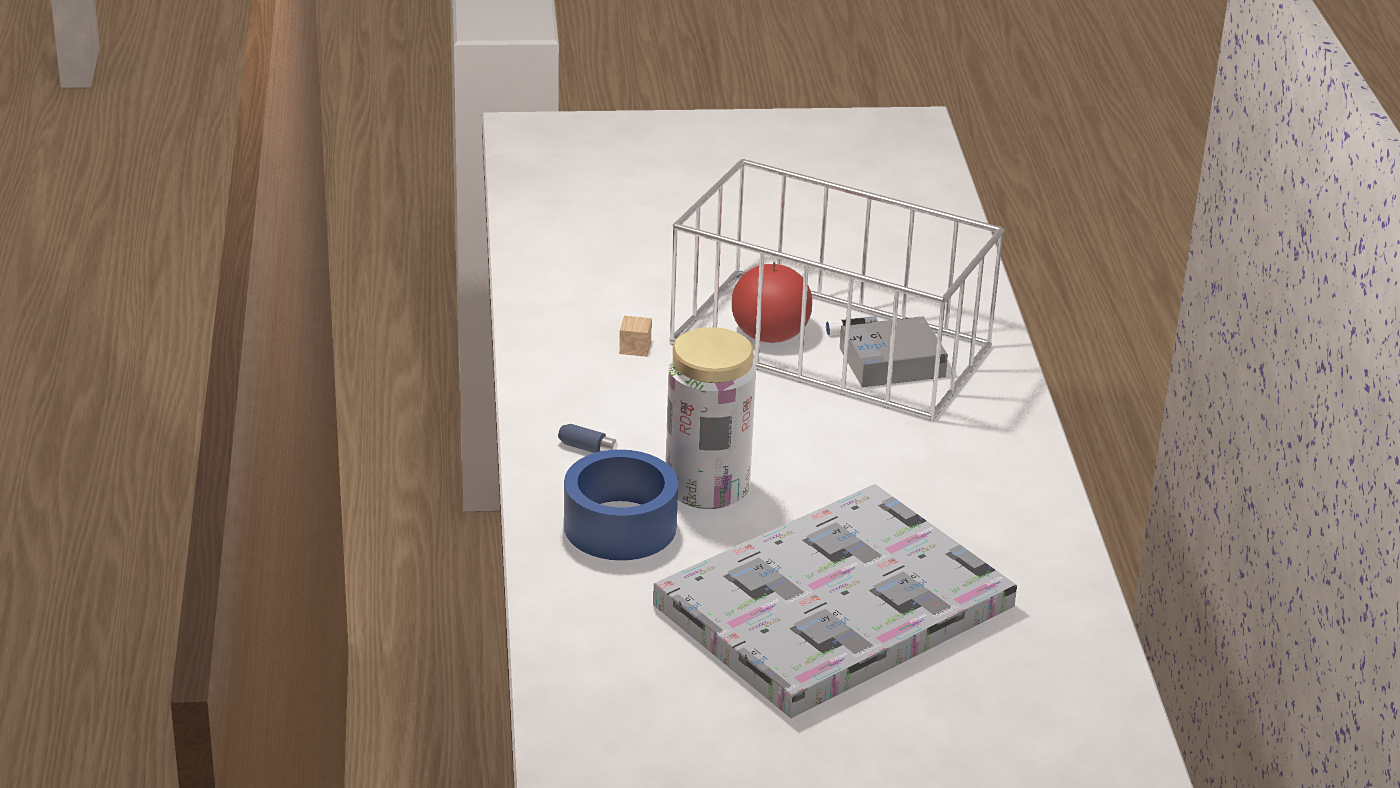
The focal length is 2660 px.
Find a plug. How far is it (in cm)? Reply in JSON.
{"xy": [586, 438], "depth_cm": 242.0}
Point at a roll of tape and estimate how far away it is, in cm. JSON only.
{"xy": [619, 523], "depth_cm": 227.4}
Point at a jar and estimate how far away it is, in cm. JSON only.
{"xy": [711, 416], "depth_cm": 230.2}
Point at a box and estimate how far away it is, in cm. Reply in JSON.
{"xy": [906, 351], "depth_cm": 254.2}
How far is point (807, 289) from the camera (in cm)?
257.5
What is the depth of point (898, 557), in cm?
227.2
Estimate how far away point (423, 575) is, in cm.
353.3
